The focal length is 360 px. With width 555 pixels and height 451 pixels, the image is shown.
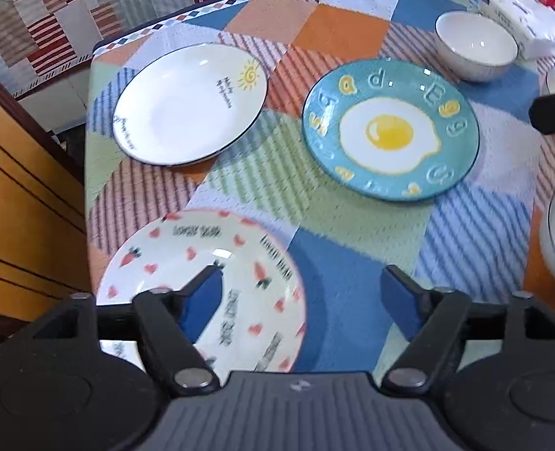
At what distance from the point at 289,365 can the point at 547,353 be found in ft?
0.799

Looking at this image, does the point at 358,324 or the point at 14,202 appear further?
the point at 14,202

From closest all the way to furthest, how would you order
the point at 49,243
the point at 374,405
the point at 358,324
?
1. the point at 374,405
2. the point at 358,324
3. the point at 49,243

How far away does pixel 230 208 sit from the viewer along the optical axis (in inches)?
15.10

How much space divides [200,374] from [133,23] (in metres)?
1.442

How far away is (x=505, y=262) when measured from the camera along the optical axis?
0.317 metres

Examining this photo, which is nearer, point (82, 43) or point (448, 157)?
point (448, 157)

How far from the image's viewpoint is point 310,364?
1.014 ft

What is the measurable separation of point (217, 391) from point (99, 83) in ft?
1.896

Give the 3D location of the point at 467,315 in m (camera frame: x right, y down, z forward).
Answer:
(0.050, 0.025, 0.085)

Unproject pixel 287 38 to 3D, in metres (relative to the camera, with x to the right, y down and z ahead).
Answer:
(0.012, -0.275, 0.487)

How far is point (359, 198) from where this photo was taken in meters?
0.370

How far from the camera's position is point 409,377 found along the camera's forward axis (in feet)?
0.209

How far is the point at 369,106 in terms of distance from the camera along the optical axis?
0.406m

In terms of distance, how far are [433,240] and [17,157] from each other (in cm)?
62.2

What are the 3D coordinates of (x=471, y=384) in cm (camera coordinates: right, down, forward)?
(3.4, 2.9, 5.4)

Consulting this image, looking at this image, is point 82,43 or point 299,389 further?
point 82,43

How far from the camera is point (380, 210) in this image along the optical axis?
0.361 m

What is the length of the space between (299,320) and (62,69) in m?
1.445

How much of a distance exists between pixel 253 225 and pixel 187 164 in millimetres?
134

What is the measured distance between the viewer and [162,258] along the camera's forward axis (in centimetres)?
35.5

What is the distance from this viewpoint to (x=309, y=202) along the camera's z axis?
37.4 cm

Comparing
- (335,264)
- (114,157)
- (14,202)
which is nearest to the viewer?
(335,264)
